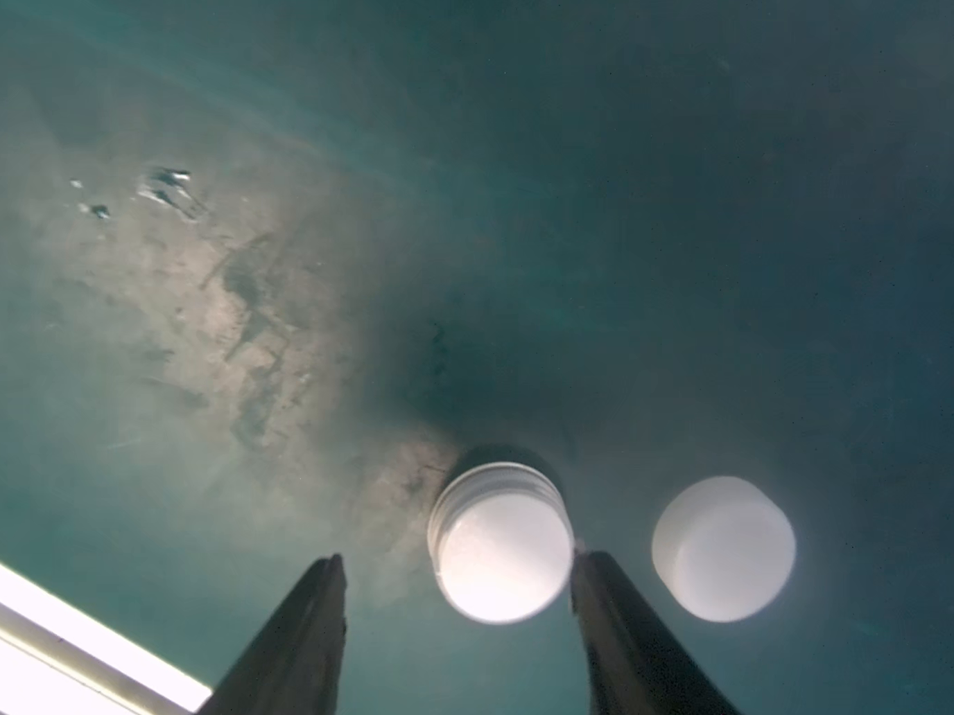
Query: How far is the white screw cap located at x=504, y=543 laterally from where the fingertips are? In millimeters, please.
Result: Centering the tool tip on the white screw cap located at x=504, y=543 calls for a sideways translation of 13 mm to the right.
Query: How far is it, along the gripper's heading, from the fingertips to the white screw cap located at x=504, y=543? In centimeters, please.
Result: Along the gripper's pointing direction, the white screw cap located at x=504, y=543 lies ahead of the fingertips by 2.3 cm.
